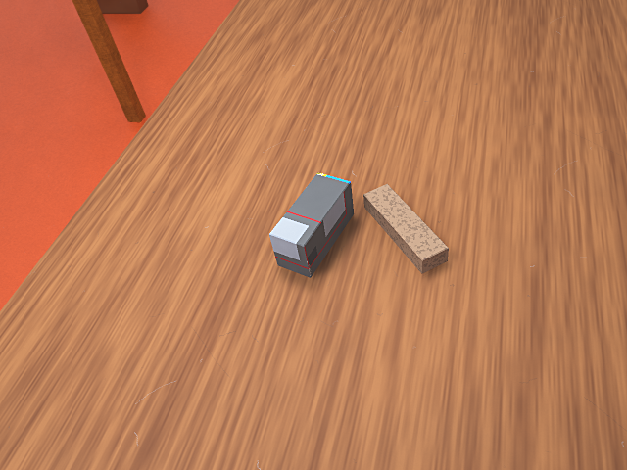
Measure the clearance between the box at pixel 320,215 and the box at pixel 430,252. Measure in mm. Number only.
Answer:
13
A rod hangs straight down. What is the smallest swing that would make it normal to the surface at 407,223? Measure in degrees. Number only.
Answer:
0
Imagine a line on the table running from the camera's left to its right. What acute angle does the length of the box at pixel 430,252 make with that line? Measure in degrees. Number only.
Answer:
63
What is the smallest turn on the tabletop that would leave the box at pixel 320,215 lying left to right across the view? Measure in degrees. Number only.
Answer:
60
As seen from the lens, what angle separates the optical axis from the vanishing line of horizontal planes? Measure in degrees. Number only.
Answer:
47
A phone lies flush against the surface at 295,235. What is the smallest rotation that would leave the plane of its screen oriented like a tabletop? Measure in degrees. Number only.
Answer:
0
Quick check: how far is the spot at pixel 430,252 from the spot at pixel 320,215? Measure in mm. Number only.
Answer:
94
